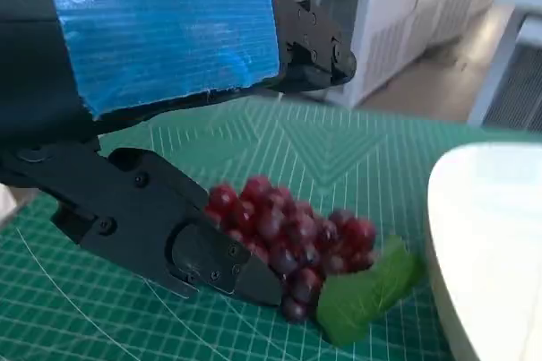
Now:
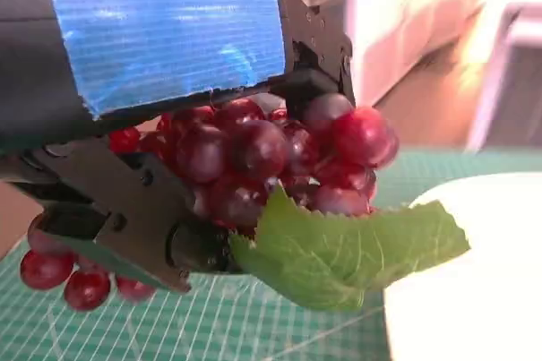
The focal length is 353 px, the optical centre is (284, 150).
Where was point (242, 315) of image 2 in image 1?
hidden
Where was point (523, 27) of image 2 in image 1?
[529, 30]
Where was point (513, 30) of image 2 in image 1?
[520, 29]
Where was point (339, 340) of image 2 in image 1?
hidden
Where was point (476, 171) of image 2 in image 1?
[475, 143]
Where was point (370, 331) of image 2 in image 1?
hidden
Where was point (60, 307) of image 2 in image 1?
hidden
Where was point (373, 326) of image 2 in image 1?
hidden
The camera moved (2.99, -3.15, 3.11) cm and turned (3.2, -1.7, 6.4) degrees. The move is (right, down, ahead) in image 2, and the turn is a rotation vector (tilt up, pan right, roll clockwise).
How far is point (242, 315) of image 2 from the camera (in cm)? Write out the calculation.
Match in image 1: hidden, so can't triangulate
Estimated depth ≈ 22.4 cm
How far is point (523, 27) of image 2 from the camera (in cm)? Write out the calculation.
Match in image 1: (529, 30)
Lens distortion: small
Corrected for the turn = (529, 30) rotated by (-3.2, 1.7, -6.4) degrees = (526, 22)
Shift in y = 22 - 27 = -5 px, too small to triangulate
Estimated depth ≈ 98.3 cm
